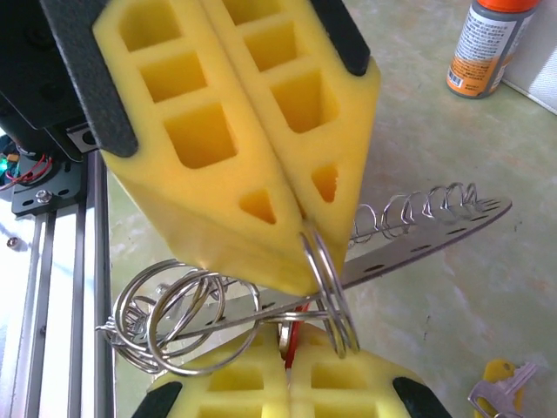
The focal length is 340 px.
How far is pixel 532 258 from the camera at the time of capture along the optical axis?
0.847 ft

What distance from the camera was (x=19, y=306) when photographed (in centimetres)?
28.0

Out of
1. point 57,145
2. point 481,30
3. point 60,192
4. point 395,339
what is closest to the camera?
point 395,339

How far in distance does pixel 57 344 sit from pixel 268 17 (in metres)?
0.30

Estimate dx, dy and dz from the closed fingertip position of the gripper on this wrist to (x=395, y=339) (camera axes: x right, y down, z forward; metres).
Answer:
(0.079, 0.054, 0.143)

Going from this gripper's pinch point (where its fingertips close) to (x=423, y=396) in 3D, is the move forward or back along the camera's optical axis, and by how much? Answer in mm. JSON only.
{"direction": "back", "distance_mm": 35}

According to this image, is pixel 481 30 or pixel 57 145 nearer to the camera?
pixel 481 30

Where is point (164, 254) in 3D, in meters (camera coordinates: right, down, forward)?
(-0.100, 0.039, 0.292)

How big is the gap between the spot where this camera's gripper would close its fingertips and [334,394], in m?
0.03

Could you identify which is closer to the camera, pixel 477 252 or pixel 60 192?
pixel 477 252

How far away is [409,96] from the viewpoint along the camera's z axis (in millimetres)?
375

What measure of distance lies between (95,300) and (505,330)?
1.024 feet

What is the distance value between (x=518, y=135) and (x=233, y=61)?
0.36 m

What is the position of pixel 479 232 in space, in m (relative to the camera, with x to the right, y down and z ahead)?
(0.162, 0.018, 0.275)

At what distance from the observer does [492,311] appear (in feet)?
0.79

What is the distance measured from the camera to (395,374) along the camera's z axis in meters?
0.07

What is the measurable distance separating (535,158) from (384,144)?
0.448 feet

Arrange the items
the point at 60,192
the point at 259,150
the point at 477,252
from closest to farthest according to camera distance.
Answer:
the point at 259,150
the point at 477,252
the point at 60,192

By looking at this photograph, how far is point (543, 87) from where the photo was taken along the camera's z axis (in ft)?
1.09

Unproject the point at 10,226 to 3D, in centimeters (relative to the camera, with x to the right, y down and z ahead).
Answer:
(-26.3, 1.7, 32.7)

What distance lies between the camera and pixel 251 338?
0.255 ft

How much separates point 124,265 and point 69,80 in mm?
227

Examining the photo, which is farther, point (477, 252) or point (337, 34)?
point (477, 252)

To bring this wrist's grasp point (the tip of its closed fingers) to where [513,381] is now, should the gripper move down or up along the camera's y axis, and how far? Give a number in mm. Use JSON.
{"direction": "down", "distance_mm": 73}

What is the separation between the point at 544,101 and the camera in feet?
1.11

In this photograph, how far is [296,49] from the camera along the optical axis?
6.5 cm

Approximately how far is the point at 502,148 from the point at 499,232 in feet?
0.32
